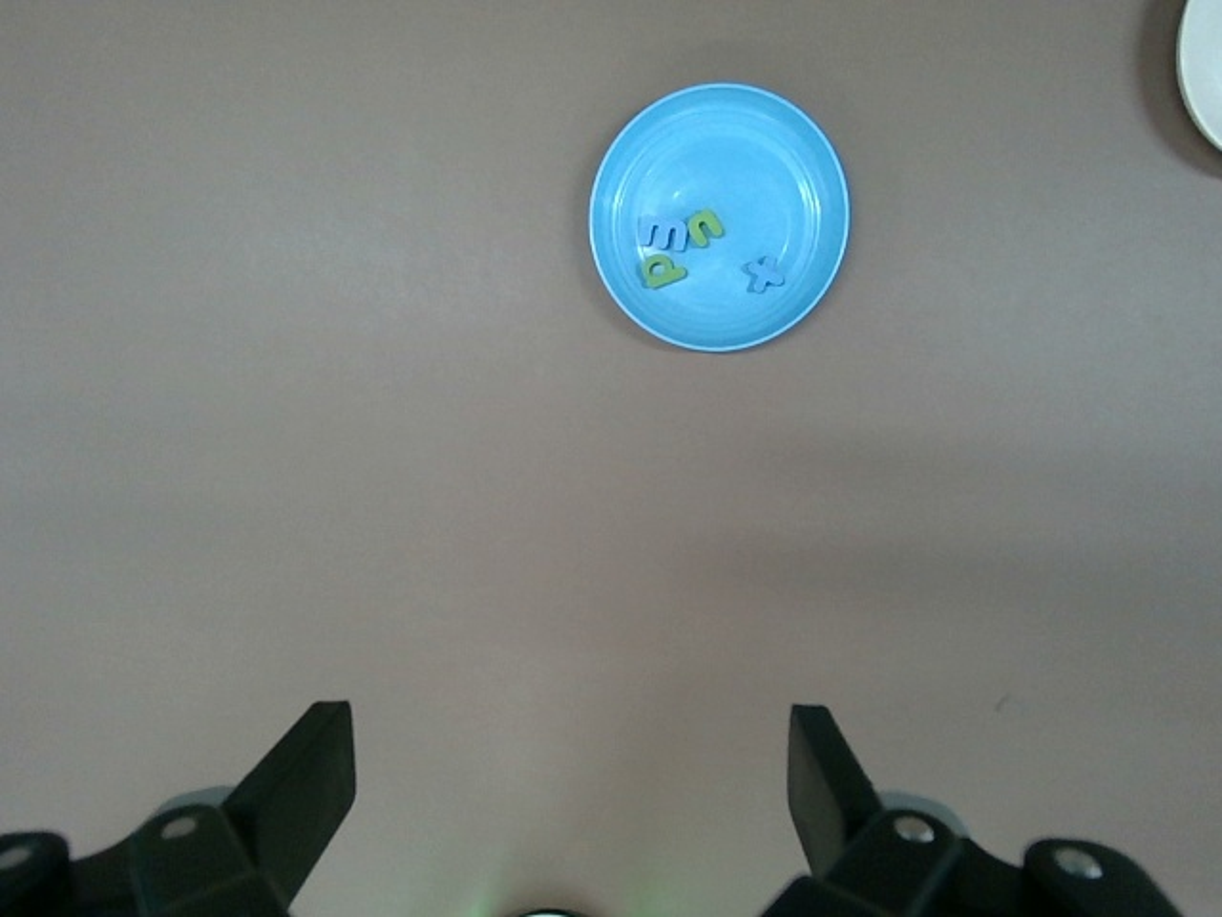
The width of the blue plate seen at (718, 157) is 19.9 centimeters.
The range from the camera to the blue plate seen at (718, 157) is 57.9 centimeters.
